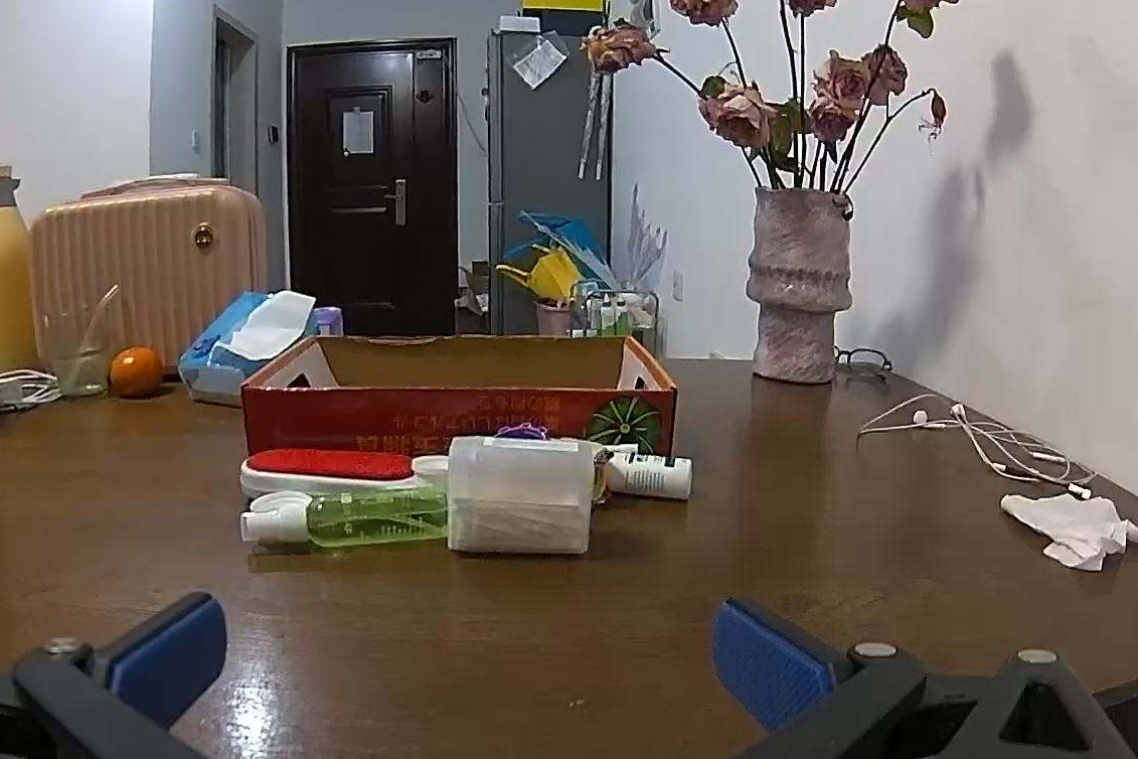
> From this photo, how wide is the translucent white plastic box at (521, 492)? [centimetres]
~8.6 cm
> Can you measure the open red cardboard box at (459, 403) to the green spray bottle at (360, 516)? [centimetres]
~13.9 cm
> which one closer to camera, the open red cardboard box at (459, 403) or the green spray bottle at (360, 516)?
the green spray bottle
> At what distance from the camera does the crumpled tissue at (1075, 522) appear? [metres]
~0.422 m
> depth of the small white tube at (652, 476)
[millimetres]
~511 mm
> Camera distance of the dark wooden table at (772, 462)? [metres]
~0.594 m
